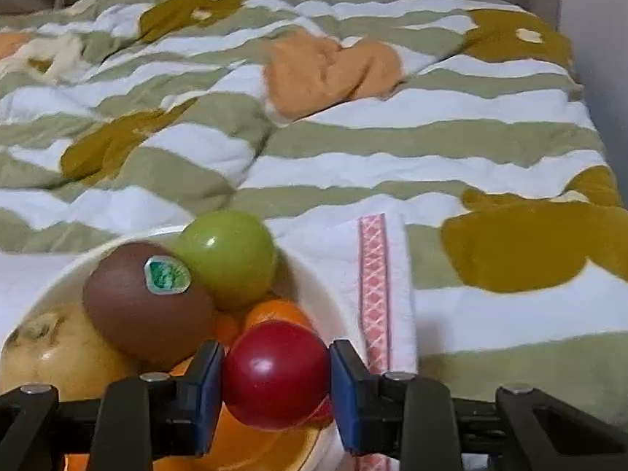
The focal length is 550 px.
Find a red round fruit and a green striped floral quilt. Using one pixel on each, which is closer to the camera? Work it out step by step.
Red round fruit: at (274, 382), depth ≈ 12.8 cm
Green striped floral quilt: at (120, 112), depth ≈ 85.9 cm
Depths: 12.8 < 85.9
Closer: red round fruit
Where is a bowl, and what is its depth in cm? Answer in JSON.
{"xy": [299, 461], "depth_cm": 24.5}
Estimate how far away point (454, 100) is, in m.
0.748
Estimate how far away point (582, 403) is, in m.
0.371
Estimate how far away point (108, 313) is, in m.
0.243
